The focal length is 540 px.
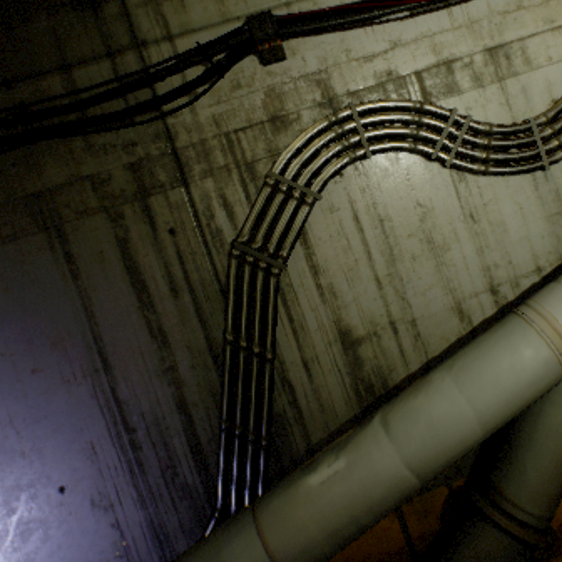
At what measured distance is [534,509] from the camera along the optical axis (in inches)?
148

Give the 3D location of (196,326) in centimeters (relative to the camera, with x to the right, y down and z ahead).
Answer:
(-62, 31, 432)

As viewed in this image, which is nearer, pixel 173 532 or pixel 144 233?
pixel 144 233

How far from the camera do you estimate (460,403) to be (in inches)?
125

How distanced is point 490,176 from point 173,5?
287 centimetres

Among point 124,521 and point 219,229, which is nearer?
point 219,229

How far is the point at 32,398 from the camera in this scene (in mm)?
4397

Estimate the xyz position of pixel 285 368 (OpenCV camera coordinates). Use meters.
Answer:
(0.06, 0.65, 4.37)

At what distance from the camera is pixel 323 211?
420 centimetres

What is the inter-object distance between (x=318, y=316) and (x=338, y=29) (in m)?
2.28

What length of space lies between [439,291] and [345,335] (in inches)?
32.8

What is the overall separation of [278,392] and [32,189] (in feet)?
7.90

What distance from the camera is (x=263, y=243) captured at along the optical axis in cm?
417

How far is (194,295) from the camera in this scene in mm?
4288

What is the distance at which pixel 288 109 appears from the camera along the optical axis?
13.4 feet

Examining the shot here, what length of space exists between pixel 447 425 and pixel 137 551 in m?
2.70

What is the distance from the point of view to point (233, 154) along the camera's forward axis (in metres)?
4.13

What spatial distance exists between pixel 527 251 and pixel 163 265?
2.93 m

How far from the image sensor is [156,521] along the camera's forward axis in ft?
14.9

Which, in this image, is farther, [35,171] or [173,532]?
[173,532]

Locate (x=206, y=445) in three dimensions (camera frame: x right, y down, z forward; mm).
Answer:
(-536, 1207, 4452)
